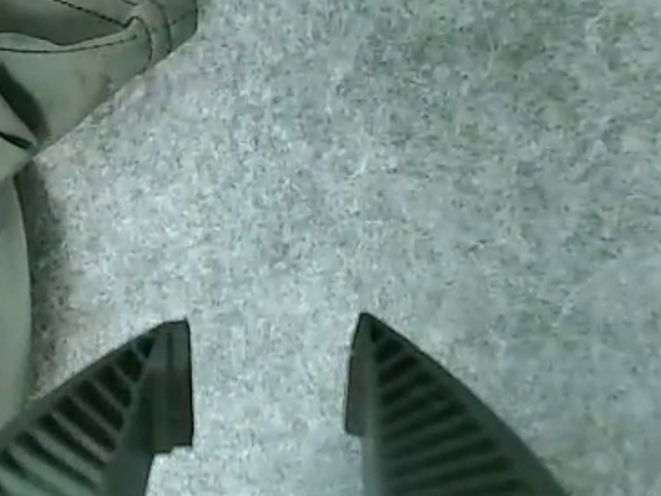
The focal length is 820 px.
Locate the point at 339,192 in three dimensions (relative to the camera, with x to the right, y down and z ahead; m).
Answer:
(0.003, -0.016, 0.237)

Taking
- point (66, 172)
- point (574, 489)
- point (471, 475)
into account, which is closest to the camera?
point (471, 475)

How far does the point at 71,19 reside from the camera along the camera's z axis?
217 mm

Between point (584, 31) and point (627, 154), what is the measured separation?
0.037m

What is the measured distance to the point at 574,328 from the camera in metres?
0.249

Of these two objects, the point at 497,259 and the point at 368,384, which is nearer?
the point at 368,384

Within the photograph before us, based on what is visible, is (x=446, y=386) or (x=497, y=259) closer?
(x=446, y=386)

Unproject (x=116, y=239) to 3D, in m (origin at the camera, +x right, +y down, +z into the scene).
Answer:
(-0.063, -0.002, 0.235)

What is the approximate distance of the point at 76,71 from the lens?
0.201m

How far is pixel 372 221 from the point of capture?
0.239m

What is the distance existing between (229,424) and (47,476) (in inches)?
6.14

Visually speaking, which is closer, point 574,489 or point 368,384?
point 368,384

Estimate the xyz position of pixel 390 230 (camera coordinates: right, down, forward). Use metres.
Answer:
(0.017, -0.005, 0.240)

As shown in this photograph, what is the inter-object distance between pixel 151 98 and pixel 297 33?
0.149ft

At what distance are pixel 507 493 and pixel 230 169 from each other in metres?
0.154

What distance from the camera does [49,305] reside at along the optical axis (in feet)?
0.779

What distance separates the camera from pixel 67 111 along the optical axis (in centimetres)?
20.9

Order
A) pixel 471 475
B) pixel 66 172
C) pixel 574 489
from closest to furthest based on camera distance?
pixel 471 475 → pixel 66 172 → pixel 574 489

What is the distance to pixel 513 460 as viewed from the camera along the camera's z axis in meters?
0.102

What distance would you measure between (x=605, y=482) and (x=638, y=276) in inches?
2.48

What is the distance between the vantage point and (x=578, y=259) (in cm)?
24.5

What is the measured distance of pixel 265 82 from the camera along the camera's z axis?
0.753 feet
